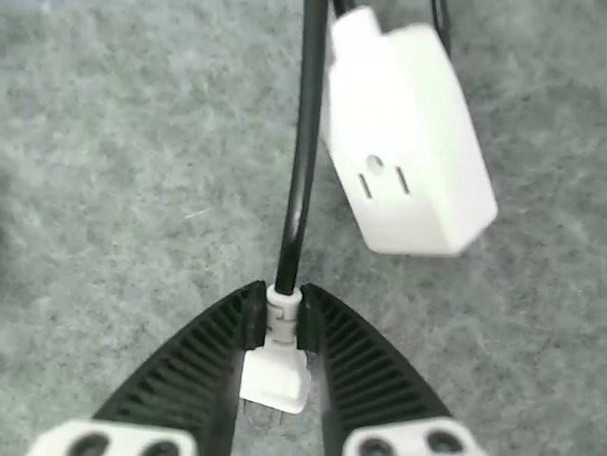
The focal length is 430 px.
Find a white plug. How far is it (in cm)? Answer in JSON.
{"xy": [399, 133], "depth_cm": 9.6}
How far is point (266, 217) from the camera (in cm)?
12.8
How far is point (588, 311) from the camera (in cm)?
13.6
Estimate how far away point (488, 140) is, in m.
0.12
